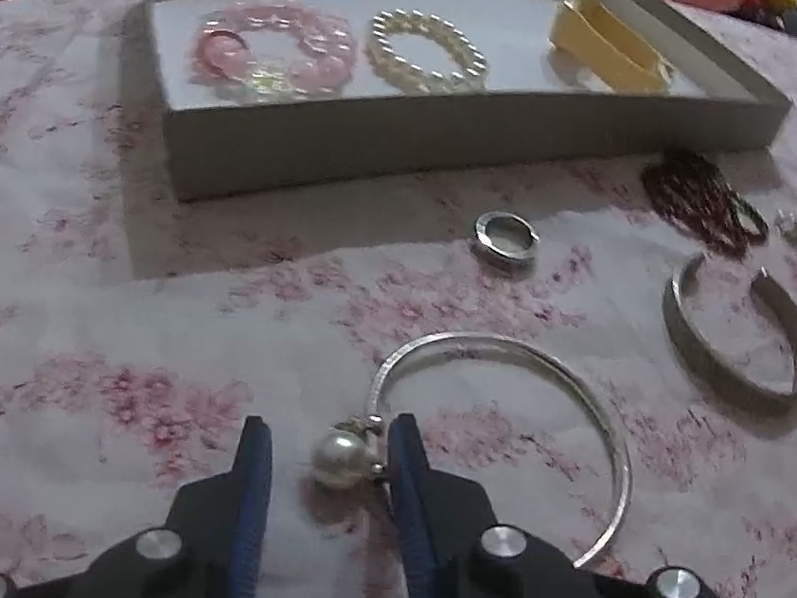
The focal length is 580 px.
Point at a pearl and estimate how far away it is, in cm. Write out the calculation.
Location: (345, 463)
Edges: (312, 471), (370, 446)
Size in pixels = √((370 − 312)² + (471 − 446)²) = 63 px
Real size ≈ 1.4 cm
Depth = focal length × real size / size in pixels = 580 × 1.4 / 63 = 12.9 cm
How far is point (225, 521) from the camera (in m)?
0.086
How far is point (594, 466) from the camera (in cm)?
13.6
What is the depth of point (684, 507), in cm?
12.9
